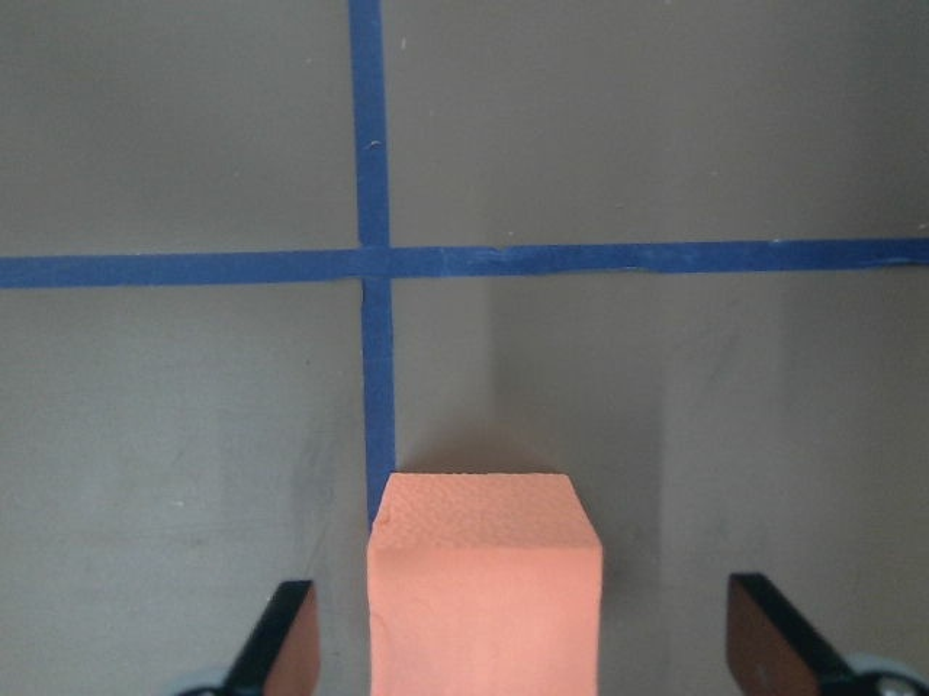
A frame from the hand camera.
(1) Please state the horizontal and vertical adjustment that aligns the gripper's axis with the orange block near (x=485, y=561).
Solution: 0.3 inches left, 0.1 inches up
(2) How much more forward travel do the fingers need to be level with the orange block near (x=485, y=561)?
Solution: approx. 0.4 inches
